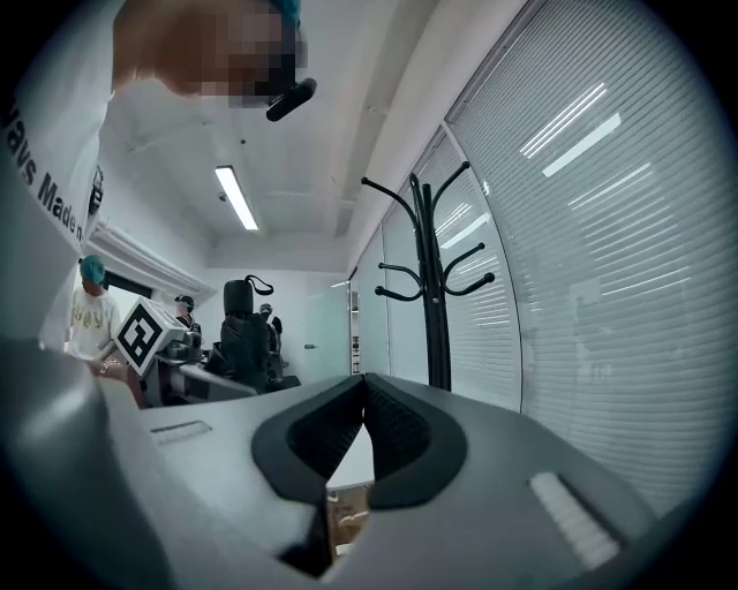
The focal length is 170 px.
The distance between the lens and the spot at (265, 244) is 147.8 inches.
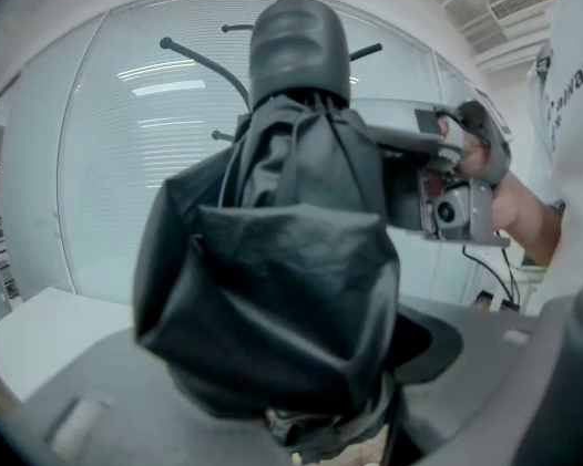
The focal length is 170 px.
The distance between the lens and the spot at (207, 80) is 21.1 inches.
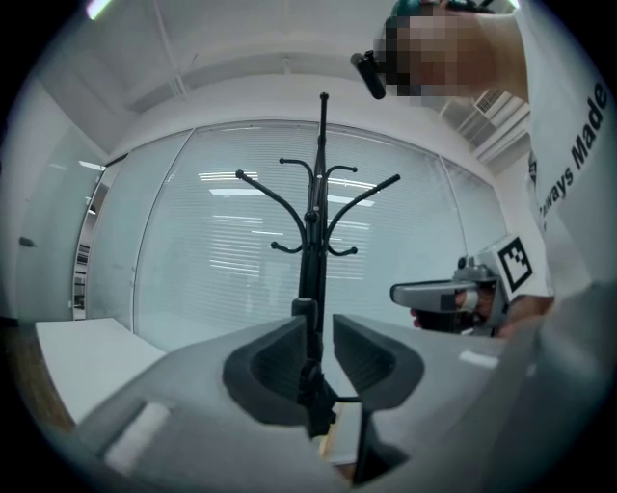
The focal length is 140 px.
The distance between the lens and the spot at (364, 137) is 43.2 inches.
